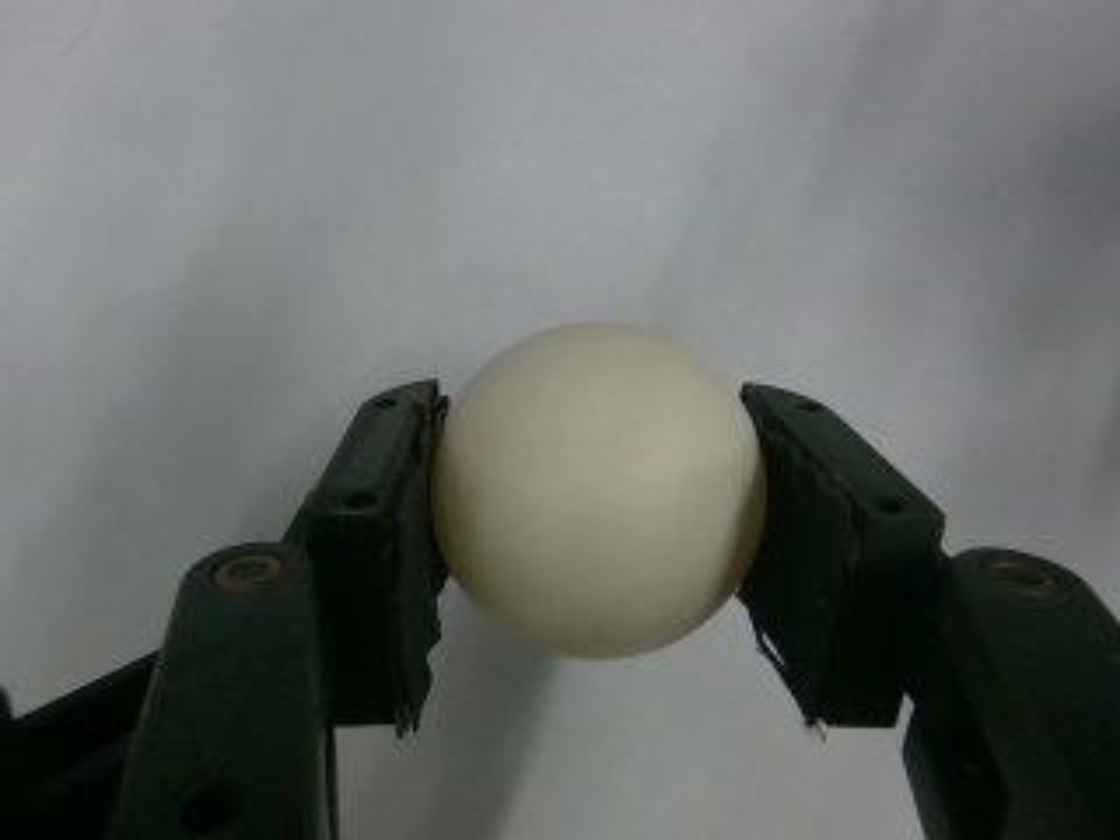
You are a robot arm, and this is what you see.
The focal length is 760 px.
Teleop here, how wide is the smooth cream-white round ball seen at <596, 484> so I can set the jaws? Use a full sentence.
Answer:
The physical width of the smooth cream-white round ball seen at <596, 484> comes out to 34 millimeters.
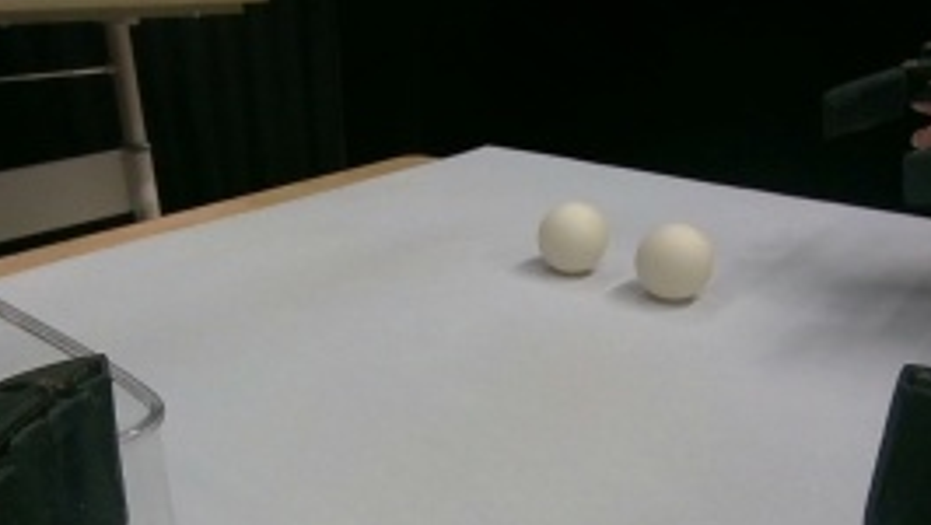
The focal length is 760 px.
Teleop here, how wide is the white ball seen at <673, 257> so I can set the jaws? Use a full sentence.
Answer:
The physical width of the white ball seen at <673, 257> comes out to 38 millimeters.
